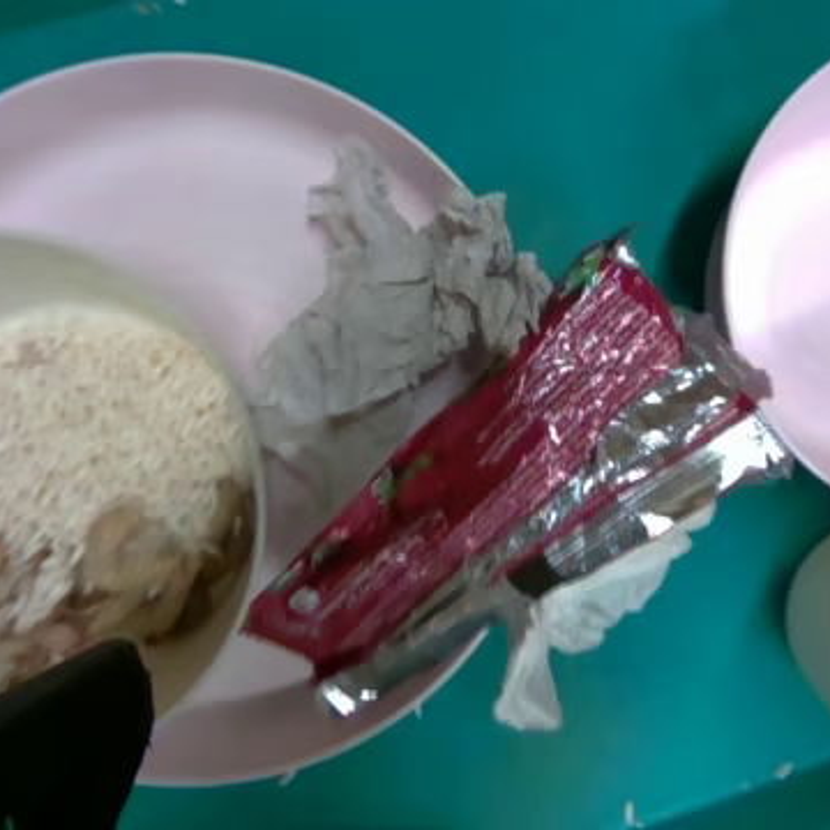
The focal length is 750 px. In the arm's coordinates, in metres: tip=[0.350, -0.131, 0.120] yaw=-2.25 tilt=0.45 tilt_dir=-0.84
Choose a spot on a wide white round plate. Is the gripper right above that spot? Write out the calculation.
Wide white round plate: at (151, 157)
Spot straight below the gripper: (478, 565)
Gap right in the picture: about -0.086 m
Gap up in the picture: about 0.099 m
Picture right, in the arm's axes = (cos(yaw), sin(yaw)) = (cos(-2.25), sin(-2.25)) = (-0.628, -0.778)
Picture up, in the arm's axes = (-sin(yaw), cos(yaw)) = (0.778, -0.628)
Move = gap right * picture right + gap up * picture up = -0.086 * (-0.628, -0.778) + 0.099 * (0.778, -0.628) = (0.131, 0.005) m
Target = tip + move = (0.350, -0.131) + (0.131, 0.005) = (0.481, -0.126) m
Distance to move = sqrt(0.131^2 + 0.005^2) = 0.131 m
Lined up (within 0.02 m)? 0.131 >= 0.02, so no
